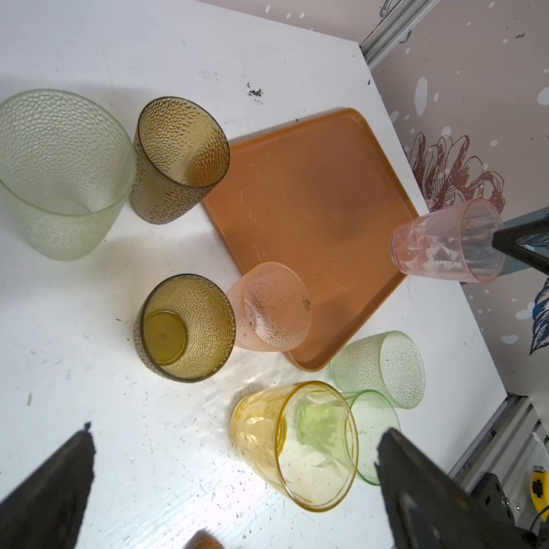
what sideways move puts the gripper in line with the frosted tumbler at pixel (443, 244)?
1. 196 millimeters right
2. 196 millimeters left
1
Question for the scene: gripper goes 300 millimeters ahead in its facing direction — is the orange-brown tray at pixel (308, 204) still beyond it?
1. No
2. Yes
2
Measure the sideways offset of the orange-brown tray at pixel (308, 204) from the jaws.
1. 107 millimeters right
2. 107 millimeters left
1
From this vantage point, how far off is the frosted tumbler at pixel (443, 244)?
1. 507 millimeters
2. 285 millimeters
2
